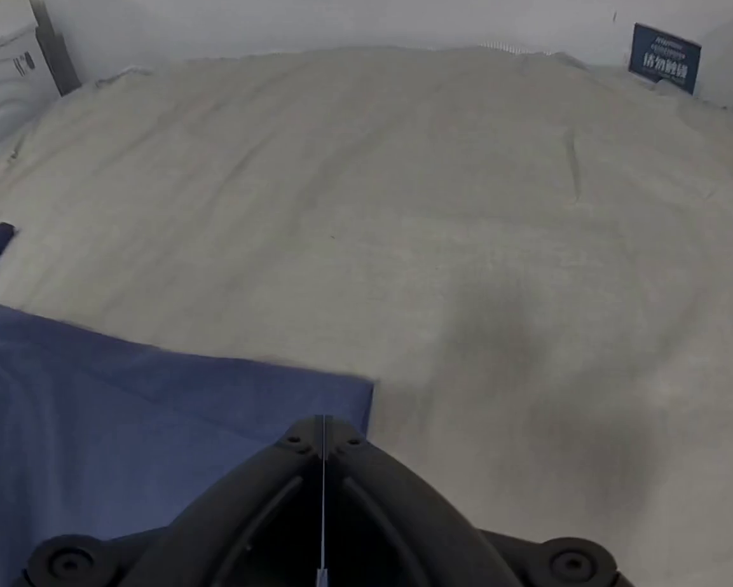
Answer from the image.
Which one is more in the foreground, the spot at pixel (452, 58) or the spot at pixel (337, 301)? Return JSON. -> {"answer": "spot at pixel (337, 301)"}
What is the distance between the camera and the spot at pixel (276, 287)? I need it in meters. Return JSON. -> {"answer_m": 0.223}
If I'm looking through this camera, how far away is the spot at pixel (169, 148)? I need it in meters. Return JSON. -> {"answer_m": 0.376}
